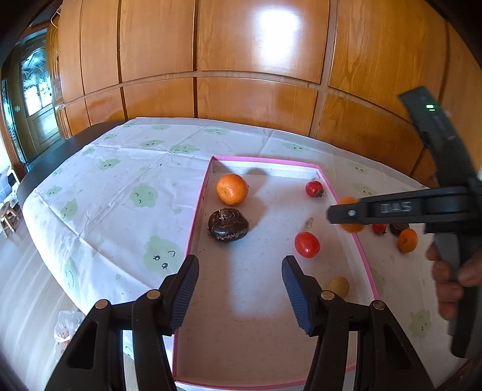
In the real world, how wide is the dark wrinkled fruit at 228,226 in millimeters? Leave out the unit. 43
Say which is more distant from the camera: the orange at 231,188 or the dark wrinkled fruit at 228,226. orange
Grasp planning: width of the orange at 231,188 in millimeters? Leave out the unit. 41
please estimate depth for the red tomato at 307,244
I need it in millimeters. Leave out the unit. 187
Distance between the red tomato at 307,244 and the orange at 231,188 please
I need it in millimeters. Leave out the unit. 112
